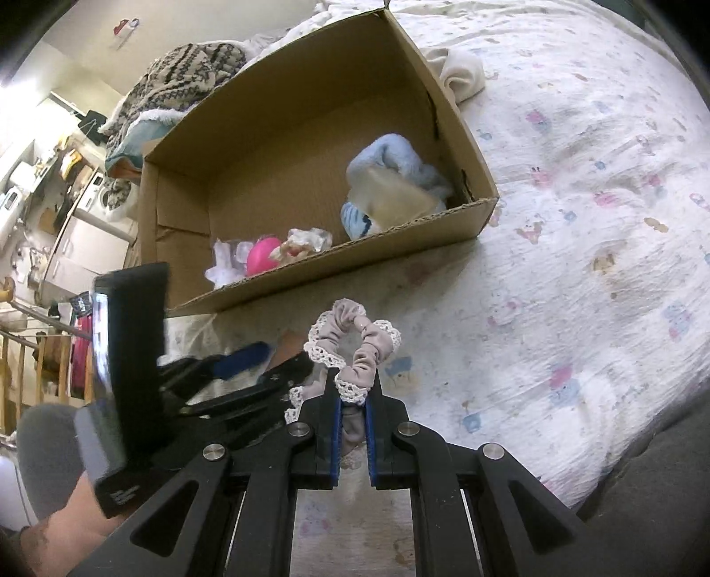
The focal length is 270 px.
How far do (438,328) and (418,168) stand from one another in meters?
0.106

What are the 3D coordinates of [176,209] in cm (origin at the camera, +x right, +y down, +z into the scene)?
(-19.7, -11.0, 24.5)

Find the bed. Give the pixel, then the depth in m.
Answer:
(577, 266), 0.129 m

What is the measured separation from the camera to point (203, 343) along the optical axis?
25.8 centimetres

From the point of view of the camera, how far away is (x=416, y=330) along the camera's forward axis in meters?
0.176

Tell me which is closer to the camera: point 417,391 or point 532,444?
point 532,444

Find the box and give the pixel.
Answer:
[312,269]

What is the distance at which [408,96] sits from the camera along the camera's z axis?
0.659ft

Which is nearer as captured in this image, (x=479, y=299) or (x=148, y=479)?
(x=148, y=479)

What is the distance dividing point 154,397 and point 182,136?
25.3cm

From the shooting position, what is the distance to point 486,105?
8.08 inches

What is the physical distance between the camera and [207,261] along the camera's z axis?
0.930 feet

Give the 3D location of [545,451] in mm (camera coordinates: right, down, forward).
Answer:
(110, 82, 111)

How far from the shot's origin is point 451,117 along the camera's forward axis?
0.115m

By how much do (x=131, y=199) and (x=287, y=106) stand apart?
0.783m

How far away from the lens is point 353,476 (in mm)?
156

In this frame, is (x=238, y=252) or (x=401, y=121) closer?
(x=401, y=121)

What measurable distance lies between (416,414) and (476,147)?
6.04 inches

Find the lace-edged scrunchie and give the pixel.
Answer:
(355,344)

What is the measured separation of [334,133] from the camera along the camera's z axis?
0.230 meters
